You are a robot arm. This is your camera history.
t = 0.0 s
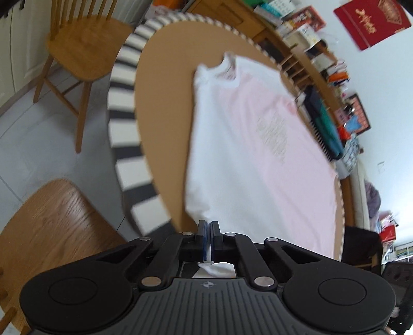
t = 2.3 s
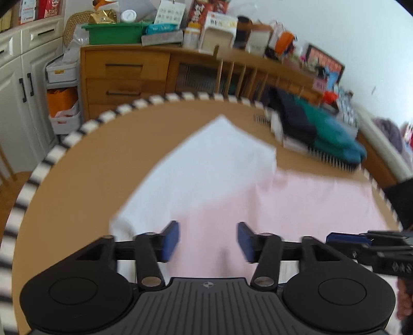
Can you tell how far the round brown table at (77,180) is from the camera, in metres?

0.221

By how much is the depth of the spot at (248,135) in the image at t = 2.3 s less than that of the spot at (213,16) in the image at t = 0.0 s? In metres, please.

0.407

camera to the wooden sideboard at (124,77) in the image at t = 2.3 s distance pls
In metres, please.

0.687

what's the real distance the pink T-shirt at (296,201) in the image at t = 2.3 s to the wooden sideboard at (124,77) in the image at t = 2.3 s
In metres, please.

0.797

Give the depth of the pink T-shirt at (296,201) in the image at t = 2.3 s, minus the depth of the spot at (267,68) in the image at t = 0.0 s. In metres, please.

-0.227

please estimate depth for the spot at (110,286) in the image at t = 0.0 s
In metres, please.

0.055

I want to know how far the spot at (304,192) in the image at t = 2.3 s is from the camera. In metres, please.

0.312

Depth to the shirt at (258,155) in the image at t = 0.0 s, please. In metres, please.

0.308

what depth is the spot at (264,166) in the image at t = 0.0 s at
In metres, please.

0.309

